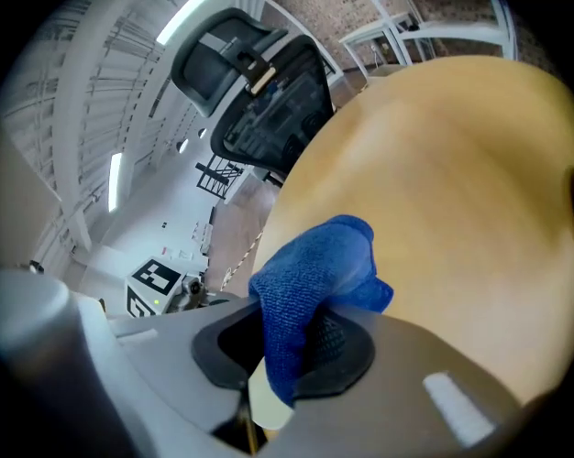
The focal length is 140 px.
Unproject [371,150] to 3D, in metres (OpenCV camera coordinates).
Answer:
(0.147, -0.135, 0.198)

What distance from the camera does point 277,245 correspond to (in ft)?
0.954

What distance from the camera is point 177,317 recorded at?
0.170 ft

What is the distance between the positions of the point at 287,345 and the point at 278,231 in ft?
0.799

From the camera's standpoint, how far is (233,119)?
321 millimetres

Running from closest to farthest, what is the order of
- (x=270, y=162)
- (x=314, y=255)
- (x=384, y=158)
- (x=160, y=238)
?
1. (x=314, y=255)
2. (x=384, y=158)
3. (x=270, y=162)
4. (x=160, y=238)

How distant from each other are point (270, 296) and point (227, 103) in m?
0.464

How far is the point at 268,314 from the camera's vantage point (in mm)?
76

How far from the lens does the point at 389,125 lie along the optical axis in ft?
0.592

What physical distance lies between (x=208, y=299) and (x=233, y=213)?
123.36 inches

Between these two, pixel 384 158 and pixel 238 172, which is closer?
pixel 384 158

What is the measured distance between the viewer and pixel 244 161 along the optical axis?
1.564 ft

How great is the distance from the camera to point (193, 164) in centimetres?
372.7

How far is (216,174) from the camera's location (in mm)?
3412

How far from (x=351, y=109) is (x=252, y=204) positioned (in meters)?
2.367

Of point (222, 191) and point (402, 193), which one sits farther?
point (222, 191)

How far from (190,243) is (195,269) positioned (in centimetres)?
76.8

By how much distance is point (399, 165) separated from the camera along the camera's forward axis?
0.157 metres

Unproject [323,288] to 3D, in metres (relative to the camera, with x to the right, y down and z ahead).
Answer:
(0.023, 0.038, 0.083)

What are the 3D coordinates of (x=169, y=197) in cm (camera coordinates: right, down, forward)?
(-364.0, -96.3, 344.7)

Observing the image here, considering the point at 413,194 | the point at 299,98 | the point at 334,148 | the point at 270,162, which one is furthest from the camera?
the point at 270,162

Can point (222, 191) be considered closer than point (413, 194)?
No

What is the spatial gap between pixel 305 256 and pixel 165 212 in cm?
474.5
